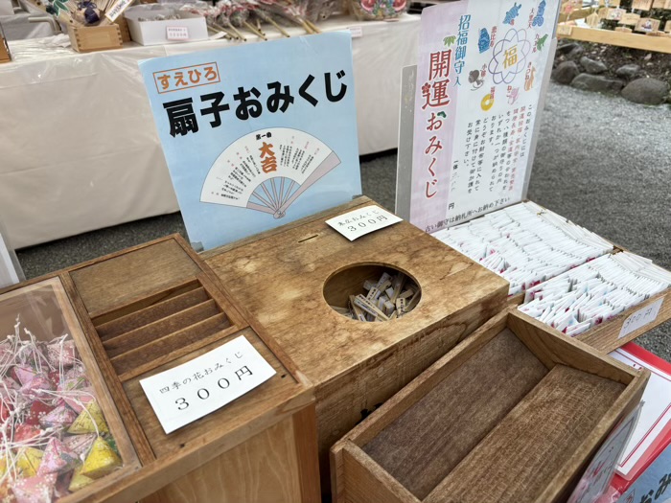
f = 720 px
Query: is the wooden fortune box @ (339, 341) closer than 0.33 m to the camera
A. No B. Yes
Result: A.
Query: between point (340, 242) and the paper tag @ (205, 383) which is further from camera
A. the paper tag @ (205, 383) B. point (340, 242)
Result: B.
Query: Please report the distance between the lens and point (296, 242).
A. 1.609 m B. 0.943 m C. 2.744 m D. 0.553 m
Result: B.
Query: Find the depth of point (36, 406).
A. 1.078 m B. 0.710 m
Result: B.
Query: Give the depth of point (554, 253) relative to the camera.
A. 9.729 m B. 2.360 m C. 1.163 m D. 4.792 m
Result: C.
